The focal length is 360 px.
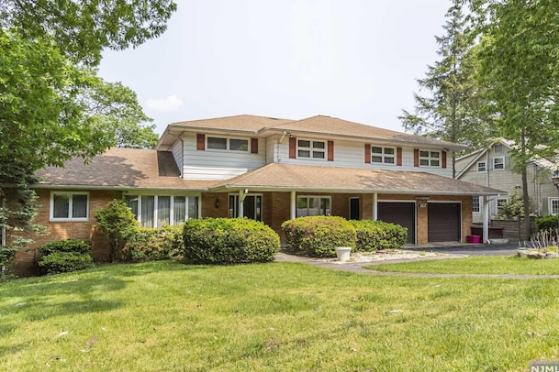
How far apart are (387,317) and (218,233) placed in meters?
7.55

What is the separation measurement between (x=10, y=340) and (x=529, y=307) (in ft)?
21.9

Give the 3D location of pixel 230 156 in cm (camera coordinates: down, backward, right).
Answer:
(-139, -1674, -227)

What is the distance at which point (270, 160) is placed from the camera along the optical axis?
17057 mm

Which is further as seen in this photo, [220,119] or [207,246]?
[220,119]

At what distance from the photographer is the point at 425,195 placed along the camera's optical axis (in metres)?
17.9

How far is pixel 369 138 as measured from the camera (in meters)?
18.1

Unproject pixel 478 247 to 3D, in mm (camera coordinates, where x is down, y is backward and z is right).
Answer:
(2895, -16829, 9302)

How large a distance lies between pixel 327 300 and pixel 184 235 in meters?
7.40

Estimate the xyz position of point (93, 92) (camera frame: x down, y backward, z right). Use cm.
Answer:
(-681, -2594, -1350)

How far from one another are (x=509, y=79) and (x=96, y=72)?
65.9 ft

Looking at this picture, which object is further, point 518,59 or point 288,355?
point 518,59

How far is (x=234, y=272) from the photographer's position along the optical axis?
993cm

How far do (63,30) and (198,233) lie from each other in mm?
7601

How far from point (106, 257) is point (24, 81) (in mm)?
8265

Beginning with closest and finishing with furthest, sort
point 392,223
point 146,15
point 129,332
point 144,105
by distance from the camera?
1. point 129,332
2. point 146,15
3. point 392,223
4. point 144,105

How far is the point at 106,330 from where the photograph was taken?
16.5 feet

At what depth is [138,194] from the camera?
1466cm

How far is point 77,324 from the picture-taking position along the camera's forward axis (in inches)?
209

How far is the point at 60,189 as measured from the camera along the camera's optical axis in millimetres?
13398

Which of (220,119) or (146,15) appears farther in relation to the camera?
(220,119)

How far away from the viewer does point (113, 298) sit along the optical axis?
7046 millimetres

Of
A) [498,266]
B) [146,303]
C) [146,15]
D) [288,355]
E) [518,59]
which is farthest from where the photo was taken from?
[518,59]
